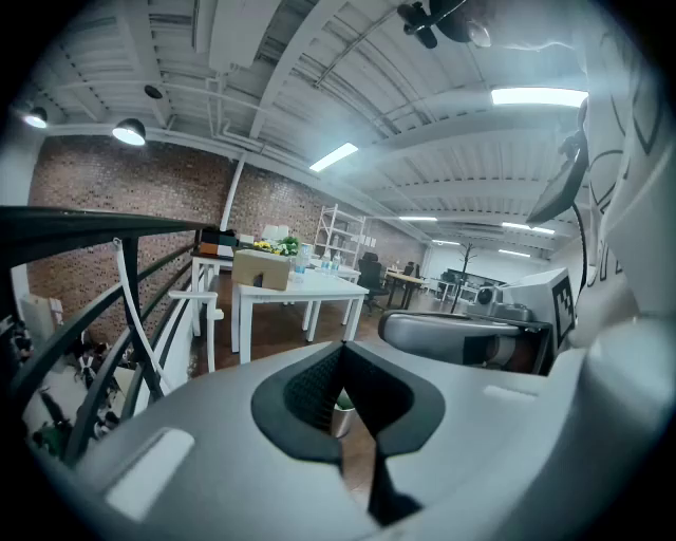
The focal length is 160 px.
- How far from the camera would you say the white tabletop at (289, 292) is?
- Along the camera's viewing axis, the white tabletop at (289, 292) is 0.7 m out.
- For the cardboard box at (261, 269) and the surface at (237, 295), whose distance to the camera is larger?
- Seen from the camera, of the cardboard box at (261, 269) and the surface at (237, 295) the further one is the surface at (237, 295).
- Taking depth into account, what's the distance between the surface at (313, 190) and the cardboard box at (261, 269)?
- Between the surface at (313, 190) and the cardboard box at (261, 269), the distance is 3.7 m.
